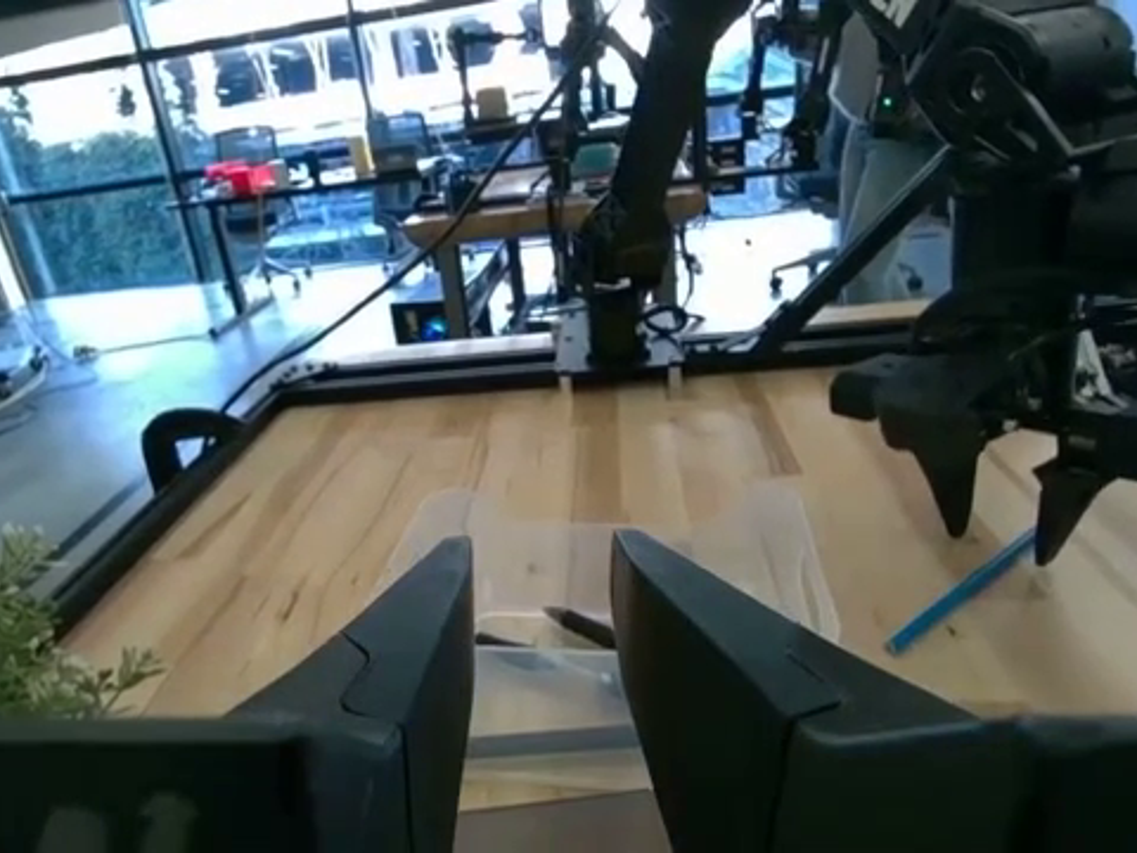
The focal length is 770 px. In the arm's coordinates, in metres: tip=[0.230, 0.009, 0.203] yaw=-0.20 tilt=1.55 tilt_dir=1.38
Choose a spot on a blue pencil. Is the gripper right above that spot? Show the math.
Blue pencil: at (1005, 560)
Spot straight below the gripper: below the image
Error right in the image: about 0.278 m
Error up in the image: about 0.291 m
Image right, in the arm's axes = (cos(yaw), sin(yaw)) = (cos(-0.20), sin(-0.20)) = (0.980, -0.199)
Image up, in the arm's axes = (-sin(yaw), cos(yaw)) = (0.199, 0.980)
Move = error right * image right + error up * image up = 0.278 * (0.980, -0.199) + 0.291 * (0.199, 0.980) = (0.330, 0.230) m
Target = tip + move = (0.230, 0.009) + (0.330, 0.230) = (0.560, 0.239) m
Length of the move = sqrt(0.330^2 + 0.230^2) = 0.402 m
Lined up (within 0.02 m)? 0.402 >= 0.02, so no
